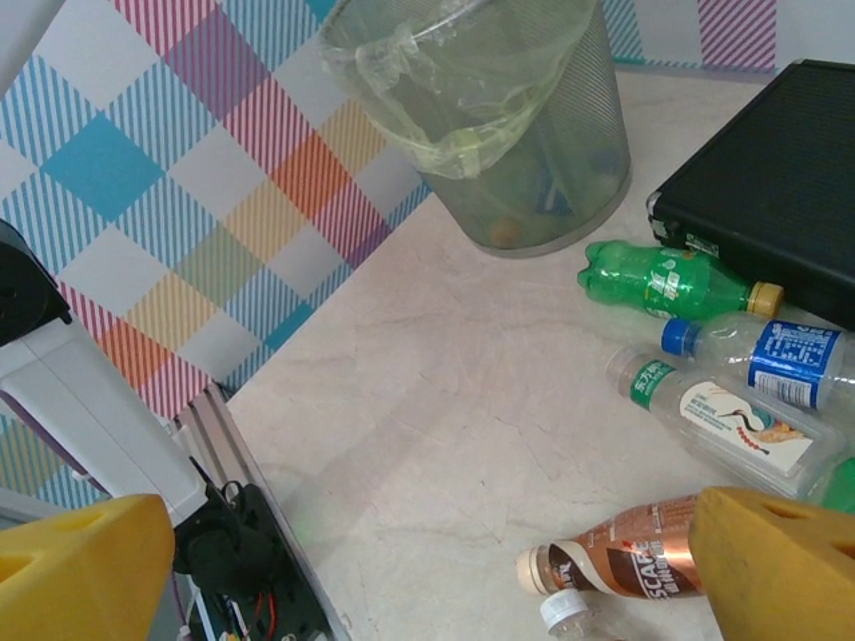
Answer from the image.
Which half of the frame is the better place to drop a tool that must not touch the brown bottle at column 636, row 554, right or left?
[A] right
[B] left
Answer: [B]
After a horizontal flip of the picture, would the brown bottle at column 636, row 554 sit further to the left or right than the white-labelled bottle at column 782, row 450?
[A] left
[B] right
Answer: [B]
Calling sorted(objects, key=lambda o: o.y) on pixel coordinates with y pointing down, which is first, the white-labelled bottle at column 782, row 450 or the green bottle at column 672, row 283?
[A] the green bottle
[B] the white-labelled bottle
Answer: [A]
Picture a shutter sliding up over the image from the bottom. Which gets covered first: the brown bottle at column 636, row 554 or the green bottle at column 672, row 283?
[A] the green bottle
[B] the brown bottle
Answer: [B]
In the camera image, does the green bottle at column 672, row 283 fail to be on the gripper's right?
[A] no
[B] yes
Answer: [A]
